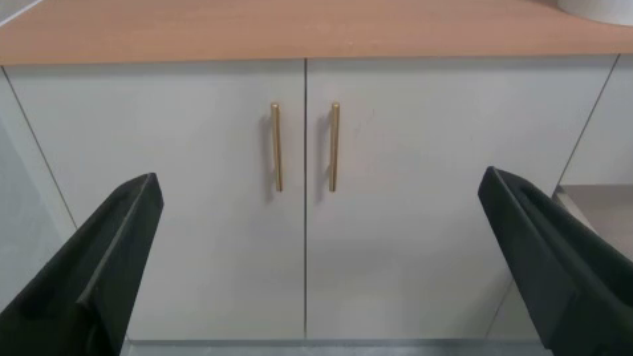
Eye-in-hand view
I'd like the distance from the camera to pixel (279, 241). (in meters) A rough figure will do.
0.77 meters.
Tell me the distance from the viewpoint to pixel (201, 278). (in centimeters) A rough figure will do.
82 centimeters.
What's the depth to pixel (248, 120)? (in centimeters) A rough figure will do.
61 centimeters.
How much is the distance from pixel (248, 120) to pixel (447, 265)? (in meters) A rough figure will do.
0.47 meters.
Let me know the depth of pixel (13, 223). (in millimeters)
620 millimeters.
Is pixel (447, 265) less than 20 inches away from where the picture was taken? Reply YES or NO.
NO.
